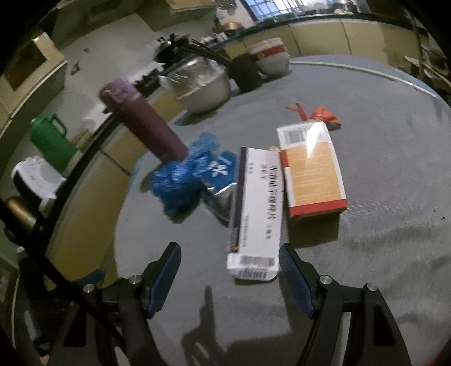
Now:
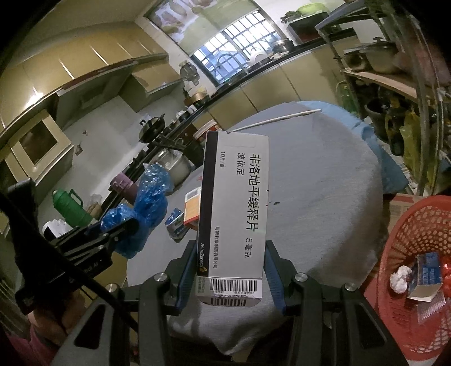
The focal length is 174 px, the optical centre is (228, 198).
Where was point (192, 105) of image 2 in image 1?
[222, 32]
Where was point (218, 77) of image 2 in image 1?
[258, 14]
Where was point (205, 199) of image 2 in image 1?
moved
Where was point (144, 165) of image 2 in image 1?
[161, 78]
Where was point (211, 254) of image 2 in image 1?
moved
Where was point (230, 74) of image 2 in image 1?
[273, 14]
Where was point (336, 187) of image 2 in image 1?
out of view
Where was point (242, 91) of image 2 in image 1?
[290, 30]
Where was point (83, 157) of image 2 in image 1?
[79, 78]
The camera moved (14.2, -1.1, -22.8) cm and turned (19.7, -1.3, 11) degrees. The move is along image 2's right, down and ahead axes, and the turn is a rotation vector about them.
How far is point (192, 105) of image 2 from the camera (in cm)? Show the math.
In image 1: (222, 32)
Lens distortion: too large to triangulate
Depth ≈ 181.7 cm
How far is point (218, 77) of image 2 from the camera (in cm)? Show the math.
In image 1: (258, 14)
Lens distortion: too large to triangulate
Depth ≈ 195.2 cm
